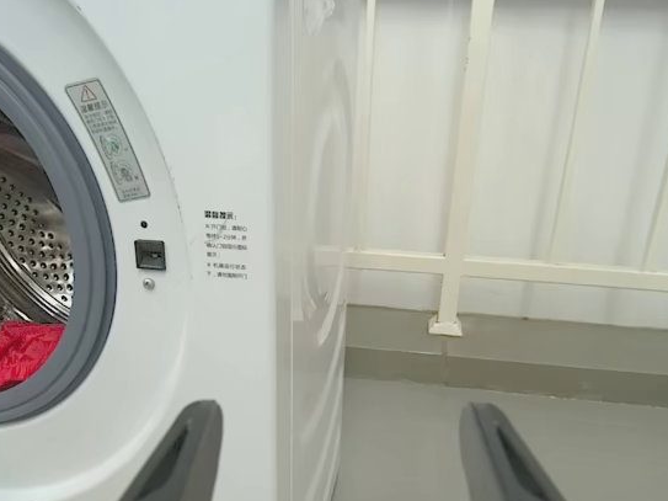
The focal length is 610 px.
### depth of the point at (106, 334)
19.3 inches

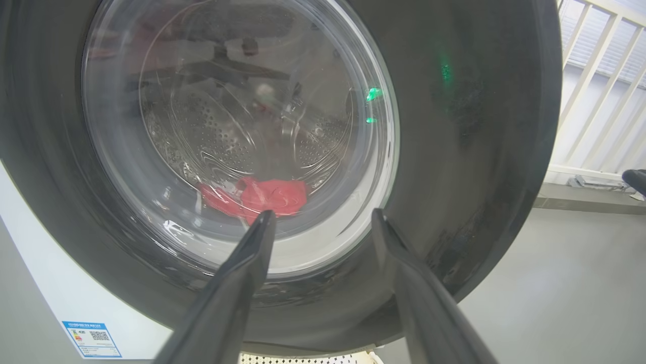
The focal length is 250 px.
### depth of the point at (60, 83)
8.4 inches

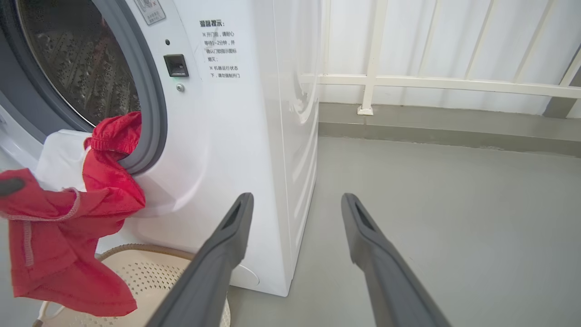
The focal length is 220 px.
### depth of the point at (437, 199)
29.1 inches

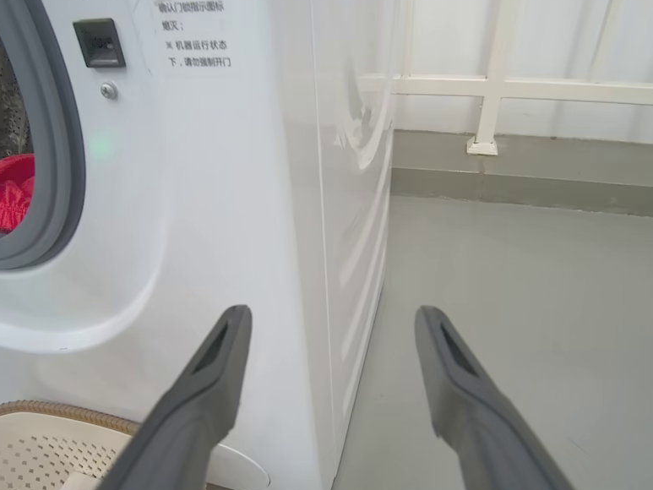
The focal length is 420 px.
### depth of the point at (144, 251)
11.3 inches

